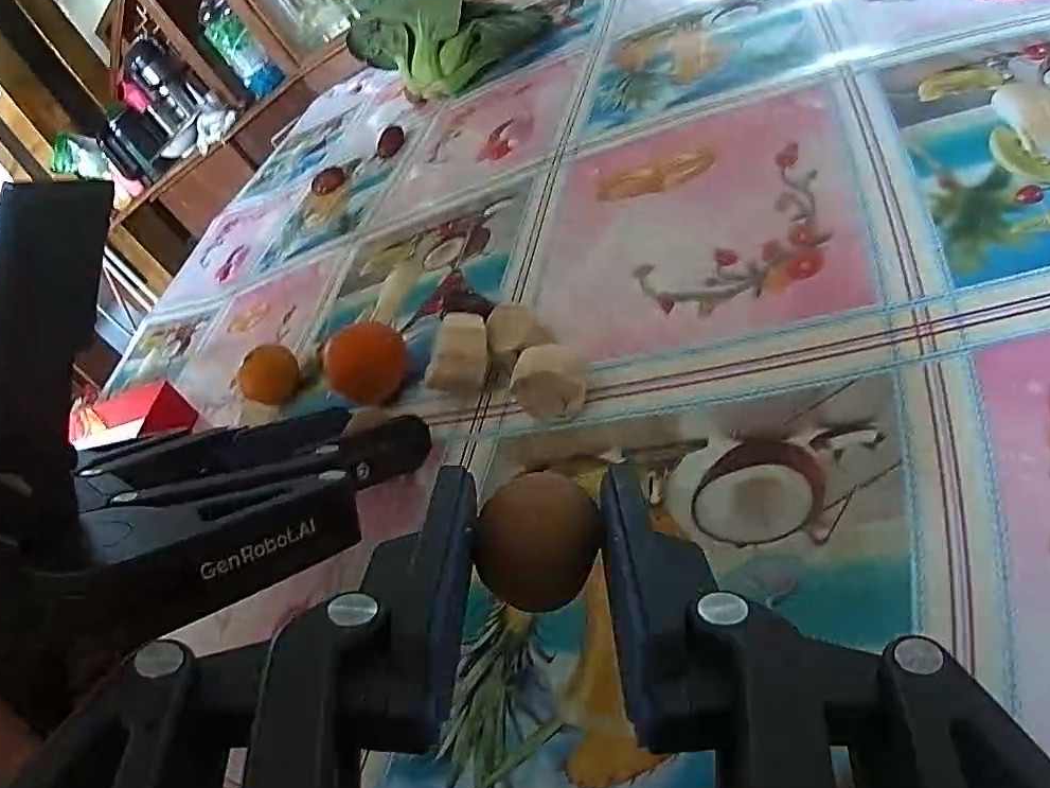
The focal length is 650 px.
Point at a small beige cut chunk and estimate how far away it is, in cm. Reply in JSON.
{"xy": [546, 385], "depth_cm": 18.9}
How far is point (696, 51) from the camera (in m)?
0.32
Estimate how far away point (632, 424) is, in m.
0.18
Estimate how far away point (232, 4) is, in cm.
134.6
